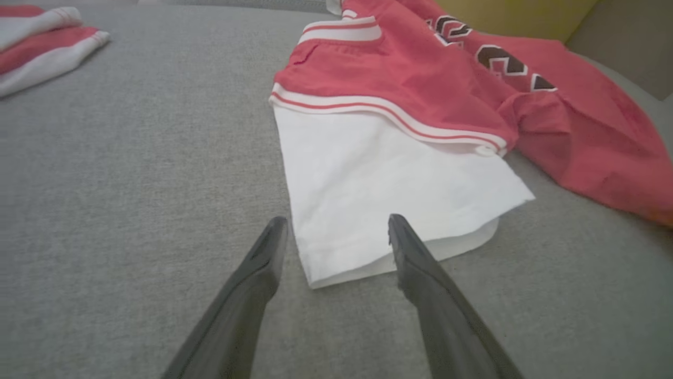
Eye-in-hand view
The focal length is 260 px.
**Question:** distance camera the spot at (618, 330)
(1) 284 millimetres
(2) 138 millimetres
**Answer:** 2

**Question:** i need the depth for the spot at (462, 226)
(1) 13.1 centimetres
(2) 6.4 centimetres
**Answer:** 1

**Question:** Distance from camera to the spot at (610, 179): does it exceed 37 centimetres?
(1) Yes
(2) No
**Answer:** 2

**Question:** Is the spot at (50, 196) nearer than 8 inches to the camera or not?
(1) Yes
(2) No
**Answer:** 1

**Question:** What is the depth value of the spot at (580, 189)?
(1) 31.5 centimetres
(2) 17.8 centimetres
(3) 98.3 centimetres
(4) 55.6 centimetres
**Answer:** 2

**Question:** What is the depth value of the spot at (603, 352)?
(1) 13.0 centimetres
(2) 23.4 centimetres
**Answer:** 1

